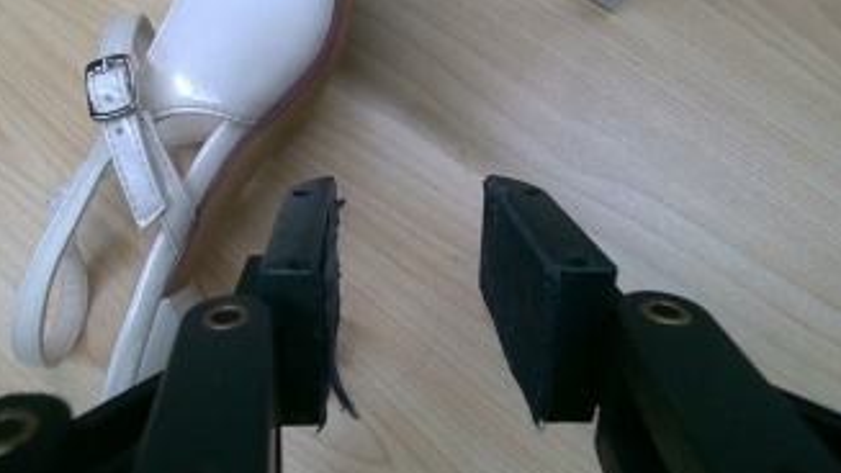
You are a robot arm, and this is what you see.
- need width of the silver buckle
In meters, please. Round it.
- Approximately 0.01m.
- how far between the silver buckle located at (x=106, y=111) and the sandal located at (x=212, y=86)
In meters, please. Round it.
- Approximately 0.03m.
